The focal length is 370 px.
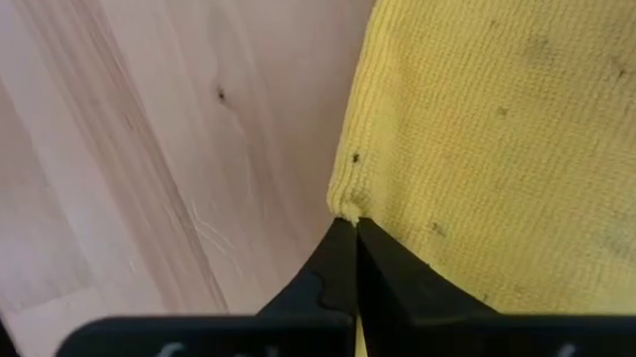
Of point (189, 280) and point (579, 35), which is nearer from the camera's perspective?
point (579, 35)

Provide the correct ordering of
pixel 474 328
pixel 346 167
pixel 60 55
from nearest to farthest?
pixel 474 328, pixel 346 167, pixel 60 55

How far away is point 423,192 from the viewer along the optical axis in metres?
0.132

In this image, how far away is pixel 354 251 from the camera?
0.082 metres

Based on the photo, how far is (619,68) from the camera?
0.119 metres

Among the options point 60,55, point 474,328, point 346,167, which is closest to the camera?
point 474,328

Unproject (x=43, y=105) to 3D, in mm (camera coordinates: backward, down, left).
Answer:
(-141, -27, 103)

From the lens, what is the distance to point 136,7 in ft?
0.438

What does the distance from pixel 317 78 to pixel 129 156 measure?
3.03 inches

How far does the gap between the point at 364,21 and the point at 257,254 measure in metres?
0.096

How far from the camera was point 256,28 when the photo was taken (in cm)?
13.3

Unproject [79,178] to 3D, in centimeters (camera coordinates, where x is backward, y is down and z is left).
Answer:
(-14.6, 0.0, 9.2)

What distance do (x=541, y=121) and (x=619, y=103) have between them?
24 mm

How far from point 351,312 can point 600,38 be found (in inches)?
4.93

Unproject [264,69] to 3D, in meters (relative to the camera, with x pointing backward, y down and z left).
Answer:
(-0.136, -0.039, 0.019)

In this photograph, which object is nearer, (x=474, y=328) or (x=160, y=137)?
(x=474, y=328)

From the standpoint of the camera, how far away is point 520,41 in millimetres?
124

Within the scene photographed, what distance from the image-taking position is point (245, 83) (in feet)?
0.449

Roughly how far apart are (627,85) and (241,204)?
13.9cm

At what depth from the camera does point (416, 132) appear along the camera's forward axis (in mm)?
130

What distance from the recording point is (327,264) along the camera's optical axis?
75mm

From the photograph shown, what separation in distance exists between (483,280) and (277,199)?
3.20 inches
